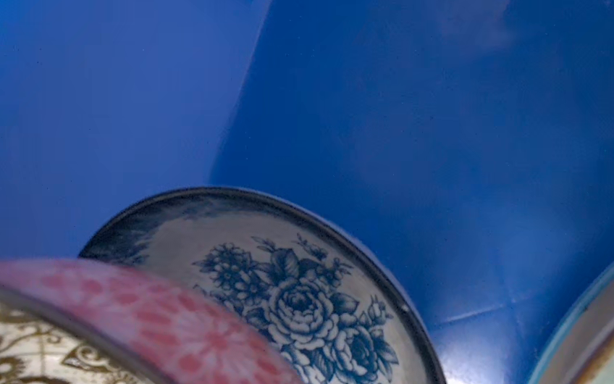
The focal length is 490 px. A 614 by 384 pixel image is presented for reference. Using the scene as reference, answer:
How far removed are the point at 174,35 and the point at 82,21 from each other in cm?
2.9

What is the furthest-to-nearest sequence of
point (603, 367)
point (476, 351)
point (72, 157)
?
point (476, 351), point (72, 157), point (603, 367)

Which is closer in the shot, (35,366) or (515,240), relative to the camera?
(35,366)

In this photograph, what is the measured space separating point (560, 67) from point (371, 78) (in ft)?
0.190

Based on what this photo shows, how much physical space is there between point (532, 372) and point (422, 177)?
6.6 cm

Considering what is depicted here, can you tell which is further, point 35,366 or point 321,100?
point 321,100

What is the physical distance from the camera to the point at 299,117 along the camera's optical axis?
17.6cm

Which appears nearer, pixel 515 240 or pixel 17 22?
pixel 17 22

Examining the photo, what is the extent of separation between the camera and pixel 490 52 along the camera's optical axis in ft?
0.496

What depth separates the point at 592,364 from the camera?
0.106 metres

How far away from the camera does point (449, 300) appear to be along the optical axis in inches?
6.22

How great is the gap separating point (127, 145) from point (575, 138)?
0.429 ft

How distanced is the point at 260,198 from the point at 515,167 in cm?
8.4

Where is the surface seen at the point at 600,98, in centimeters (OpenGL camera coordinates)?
(8.6, 2.5, -13.9)

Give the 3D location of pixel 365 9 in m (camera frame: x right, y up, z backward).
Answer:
(0.020, 0.055, -0.166)

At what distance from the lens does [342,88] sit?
170 mm

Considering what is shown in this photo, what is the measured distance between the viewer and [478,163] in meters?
0.153

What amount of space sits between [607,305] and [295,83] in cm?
11.7

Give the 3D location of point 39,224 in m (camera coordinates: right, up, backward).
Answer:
(-0.068, -0.009, -0.132)

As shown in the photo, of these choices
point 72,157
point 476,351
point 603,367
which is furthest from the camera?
point 476,351

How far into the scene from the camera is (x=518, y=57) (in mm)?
148

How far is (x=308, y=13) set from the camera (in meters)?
0.173

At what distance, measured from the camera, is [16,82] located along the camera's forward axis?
113mm
